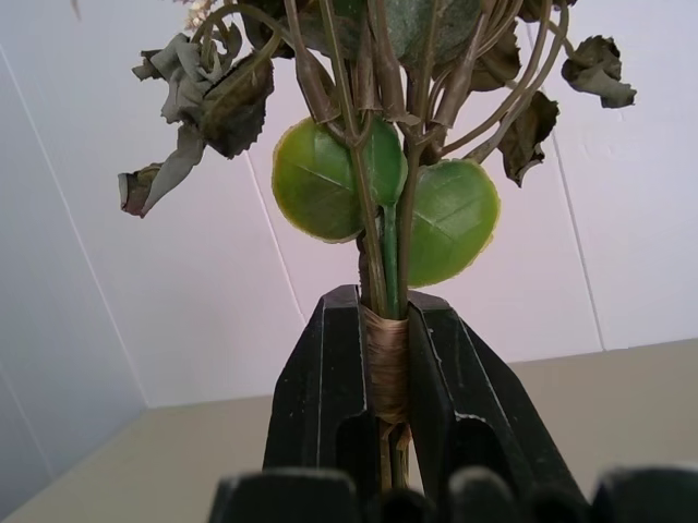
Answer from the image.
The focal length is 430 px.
Q1. I want to know how far the spot at pixel (259, 203) is from the camera.
A1. 0.633 metres

Q2. Which is nearer to us in this shot, the spot at pixel (422, 351) or the spot at pixel (35, 131)?
A2. The spot at pixel (422, 351)

Q3. Next, the distance between the spot at pixel (563, 323) and the spot at pixel (35, 131).
A3. 0.887 metres

Q4. Find the distance between the spot at pixel (563, 323) and the camera.
A4. 0.546 metres

Q5. How far apart, point to point, are the spot at pixel (259, 203) and the spot at pixel (368, 201)?
A5. 0.568 metres

Q6. how far away is the spot at pixel (368, 201) from the camera in this shot
A6. 0.085 metres

Q7. How far apart, point to point, are the spot at pixel (364, 98) and the spot at pixel (422, 351)?
A7. 0.049 metres

Q8. What depth does the camera see the spot at pixel (364, 98) at?
A8. 0.083 metres

